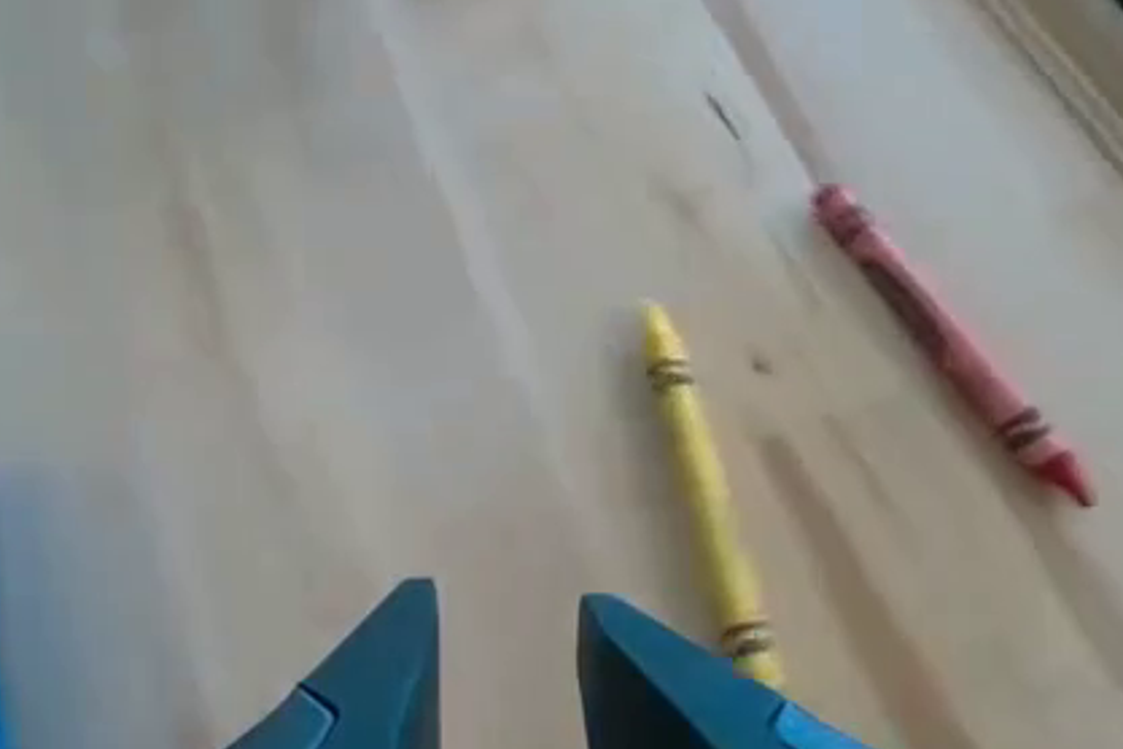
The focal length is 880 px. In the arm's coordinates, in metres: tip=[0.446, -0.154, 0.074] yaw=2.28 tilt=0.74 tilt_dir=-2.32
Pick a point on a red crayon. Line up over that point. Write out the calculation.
Red crayon: pixel (943, 340)
Going straight down, the gripper lands at: (533, 707)
Offset right in the picture ≈ 0.096 m
Offset up in the picture ≈ 0.080 m
Picture right, in the arm's axes = (cos(yaw), sin(yaw)) = (cos(2.28), sin(2.28)) = (-0.651, 0.759)
Picture up, in the arm's axes = (-sin(yaw), cos(yaw)) = (-0.759, -0.651)
Move = offset right × picture right + offset up × picture up = 0.096 × (-0.651, 0.759) + 0.080 × (-0.759, -0.651) = (-0.123, 0.021) m
Target = tip + move = (0.446, -0.154) + (-0.123, 0.021) = (0.323, -0.133) m
Distance to move = √((-0.123)² + 0.021²) = 0.125 m
Already lined up (within 0.02 m)? 0.125 ≥ 0.02, so no
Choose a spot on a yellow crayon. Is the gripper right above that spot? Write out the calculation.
Yellow crayon: pixel (701, 489)
Going straight down, the gripper lands at: (533, 707)
Offset right in the picture ≈ 0.038 m
Offset up in the picture ≈ 0.045 m
Picture right, in the arm's axes = (cos(yaw), sin(yaw)) = (cos(2.28), sin(2.28)) = (-0.651, 0.759)
Picture up, in the arm's axes = (-sin(yaw), cos(yaw)) = (-0.759, -0.651)
Move = offset right × picture right + offset up × picture up = 0.038 × (-0.651, 0.759) + 0.045 × (-0.759, -0.651) = (-0.059, 0.000) m
Target = tip + move = (0.446, -0.154) + (-0.059, 0.000) = (0.387, -0.154) m
Distance to move = √((-0.059)² + 0.000²) = 0.059 m
Lined up (within 0.02 m)? 0.059 ≥ 0.02, so no
